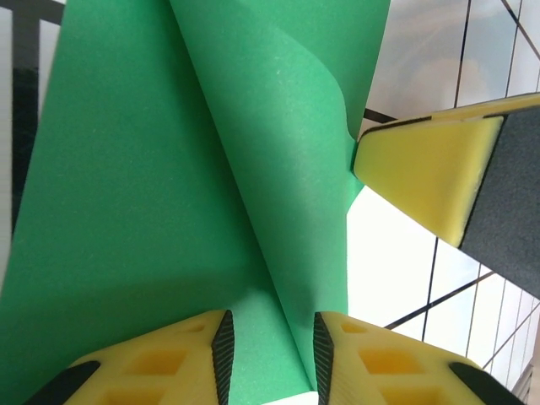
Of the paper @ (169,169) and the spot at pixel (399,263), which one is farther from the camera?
The spot at pixel (399,263).
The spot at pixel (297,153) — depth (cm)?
8.3 cm.
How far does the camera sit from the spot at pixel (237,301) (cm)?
9.9 cm.
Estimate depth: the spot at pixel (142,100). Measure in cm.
7.3 cm.
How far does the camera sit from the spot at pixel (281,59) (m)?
0.073 m.
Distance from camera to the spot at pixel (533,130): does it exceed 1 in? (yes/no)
Yes.
